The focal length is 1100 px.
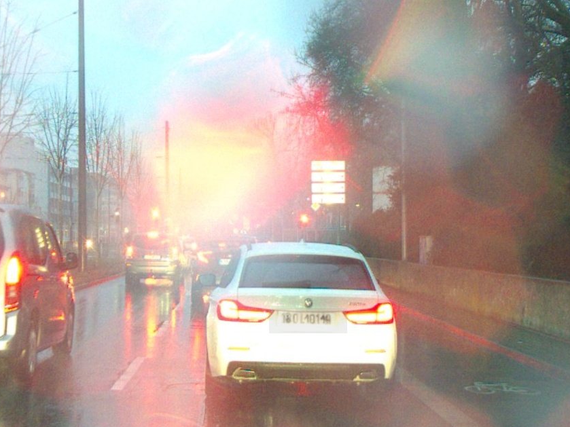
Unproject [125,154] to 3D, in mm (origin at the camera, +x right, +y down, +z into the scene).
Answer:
(-8286, -2927, 56875)

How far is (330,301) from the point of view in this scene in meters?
9.81

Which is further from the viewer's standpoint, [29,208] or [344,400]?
[29,208]

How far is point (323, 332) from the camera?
32.1ft

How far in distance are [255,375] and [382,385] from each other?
1.13 meters

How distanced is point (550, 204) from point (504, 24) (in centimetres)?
685

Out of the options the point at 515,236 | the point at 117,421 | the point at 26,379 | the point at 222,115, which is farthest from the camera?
the point at 222,115

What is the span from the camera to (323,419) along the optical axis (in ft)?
31.9

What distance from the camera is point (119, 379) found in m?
10.4

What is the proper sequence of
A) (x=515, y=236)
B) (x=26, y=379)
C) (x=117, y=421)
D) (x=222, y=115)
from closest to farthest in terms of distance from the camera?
1. (x=117, y=421)
2. (x=26, y=379)
3. (x=515, y=236)
4. (x=222, y=115)

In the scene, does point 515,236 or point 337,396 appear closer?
point 337,396

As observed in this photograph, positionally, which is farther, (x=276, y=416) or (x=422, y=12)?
(x=422, y=12)

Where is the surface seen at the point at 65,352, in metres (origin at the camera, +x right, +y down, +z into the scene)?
(-2.10, 1.27, 10.41)

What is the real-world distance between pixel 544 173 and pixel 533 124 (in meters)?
1.14

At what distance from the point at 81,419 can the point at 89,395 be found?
0.23 m

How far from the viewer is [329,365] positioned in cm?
972

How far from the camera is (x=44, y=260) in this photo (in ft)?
34.1

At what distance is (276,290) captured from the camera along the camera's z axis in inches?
385

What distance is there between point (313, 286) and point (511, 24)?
18599 millimetres

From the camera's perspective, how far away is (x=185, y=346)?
32.2 feet

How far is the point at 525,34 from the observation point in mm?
26907

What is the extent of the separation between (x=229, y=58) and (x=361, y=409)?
49.7 metres

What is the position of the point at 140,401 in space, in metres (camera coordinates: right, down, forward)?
(-1.29, 1.61, 9.75)
